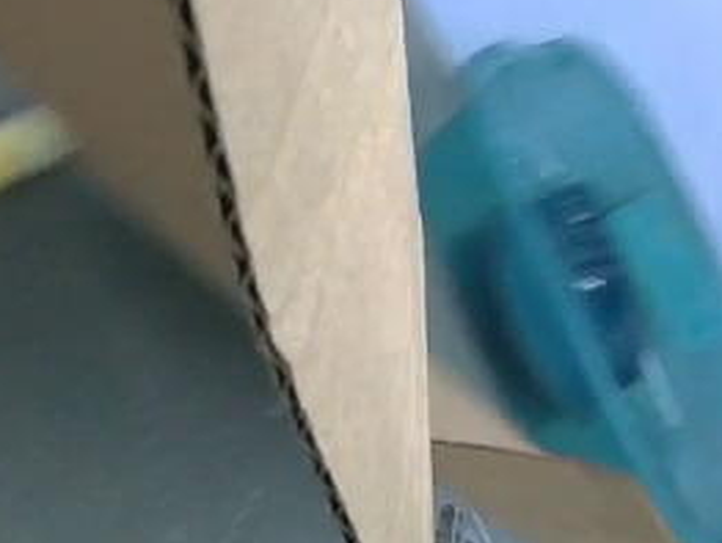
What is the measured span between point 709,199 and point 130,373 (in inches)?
19.27

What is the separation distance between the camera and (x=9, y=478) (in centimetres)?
43.1

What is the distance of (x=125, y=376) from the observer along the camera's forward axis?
491 mm

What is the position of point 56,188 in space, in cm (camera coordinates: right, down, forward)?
(-14.0, -3.7, 51.1)

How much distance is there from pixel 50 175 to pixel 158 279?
68 millimetres

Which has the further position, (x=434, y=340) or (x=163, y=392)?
(x=434, y=340)

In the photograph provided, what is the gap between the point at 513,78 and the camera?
74.1cm

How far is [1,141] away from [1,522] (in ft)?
0.544

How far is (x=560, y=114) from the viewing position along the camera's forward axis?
819 mm

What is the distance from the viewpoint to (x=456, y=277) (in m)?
0.695

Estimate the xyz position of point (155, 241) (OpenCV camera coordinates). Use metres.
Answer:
(-0.100, -0.014, 0.539)

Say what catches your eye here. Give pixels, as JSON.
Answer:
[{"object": "paper box", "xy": [257, 70]}, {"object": "teal tub", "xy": [618, 329]}]

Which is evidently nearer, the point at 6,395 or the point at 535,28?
the point at 6,395

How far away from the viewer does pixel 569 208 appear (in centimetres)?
79.7

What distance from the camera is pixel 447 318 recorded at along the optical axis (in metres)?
0.676

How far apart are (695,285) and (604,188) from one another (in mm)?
101

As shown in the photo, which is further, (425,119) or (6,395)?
(425,119)

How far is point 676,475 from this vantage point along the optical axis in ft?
2.485
